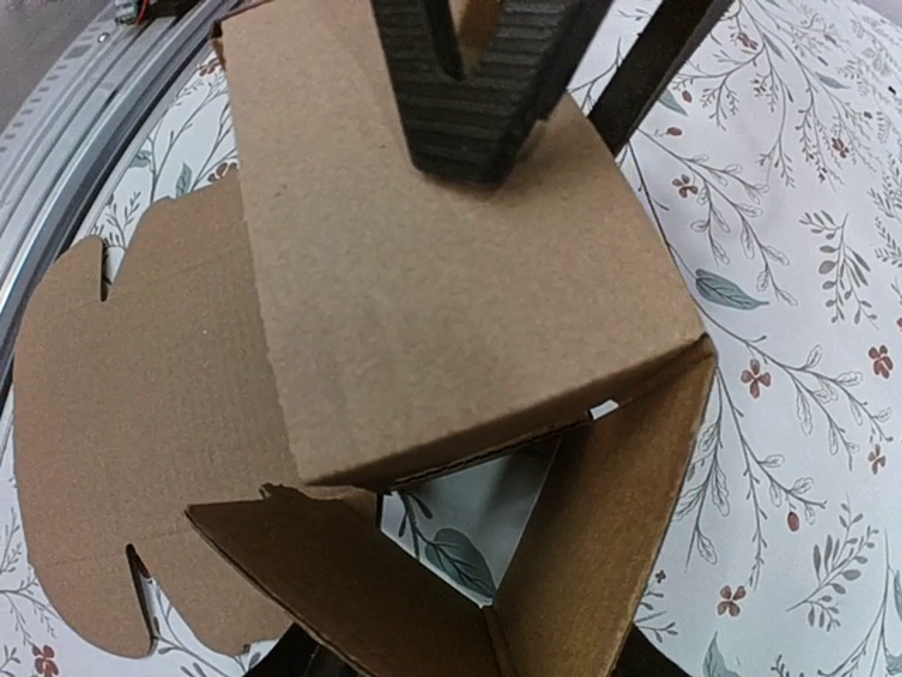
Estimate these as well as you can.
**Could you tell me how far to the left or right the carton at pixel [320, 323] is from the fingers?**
left: 2.0 centimetres

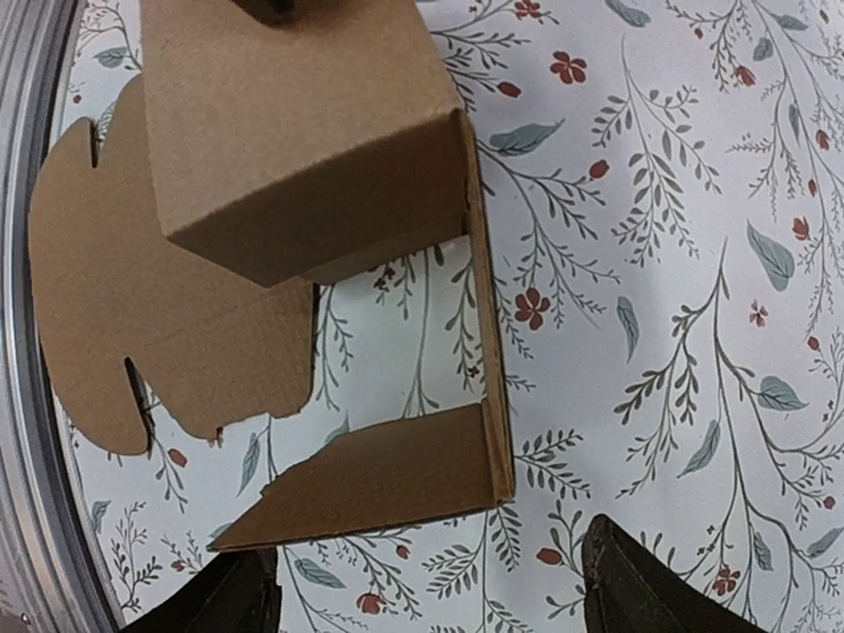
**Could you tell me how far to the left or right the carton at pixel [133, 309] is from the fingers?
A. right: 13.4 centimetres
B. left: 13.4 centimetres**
B

